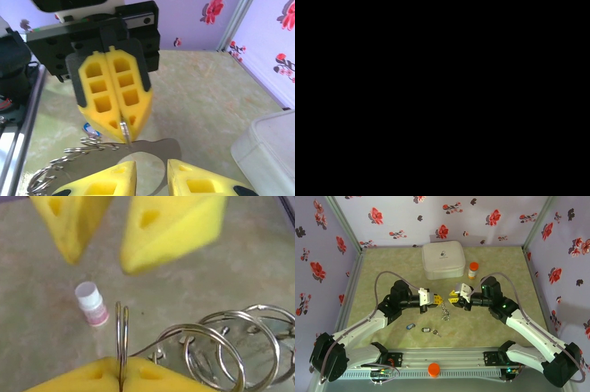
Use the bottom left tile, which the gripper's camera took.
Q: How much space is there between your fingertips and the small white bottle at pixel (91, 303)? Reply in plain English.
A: The distance separating the small white bottle at pixel (91, 303) from the fingertips is 0.306 meters.
